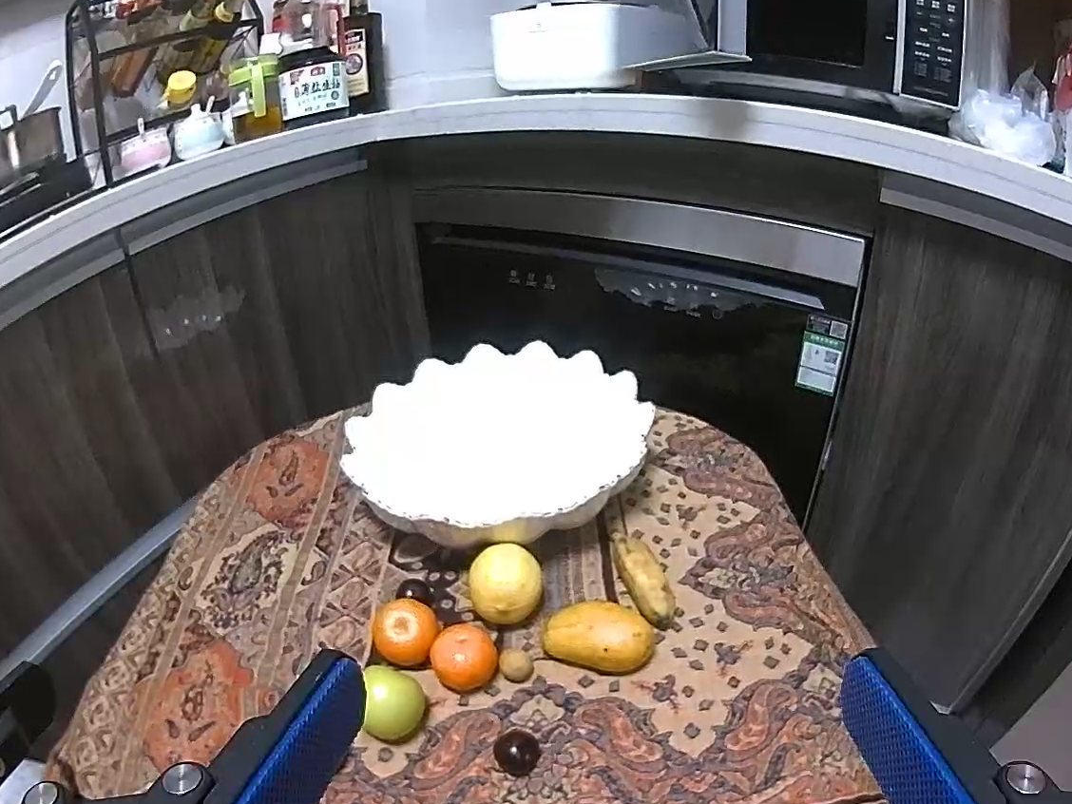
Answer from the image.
- What is the direct line distance between the small banana located at <641, 581> and the curved counter located at <688, 123>?
- 41.6 centimeters
- How wide do my fingers need to spread to hold the mango located at <598, 637>?
- 4.9 centimeters
- What's the distance from my viewpoint to the built-in dishwasher located at <641, 302>?
- 64.9 centimeters
- How much distance separates the camera from the lemon located at <505, 581>?
- 40.0 centimeters
- Which of the two, the rice cooker located at <564, 19> or the curved counter located at <688, 123>, is further from the camera?
- The rice cooker
- Judging by the image, how wide do you think the lemon located at <505, 581> is?
- 5.5 centimeters
- Which one's nearer, the small banana located at <641, 581> or the dark plum located at <515, 750>?
- The dark plum
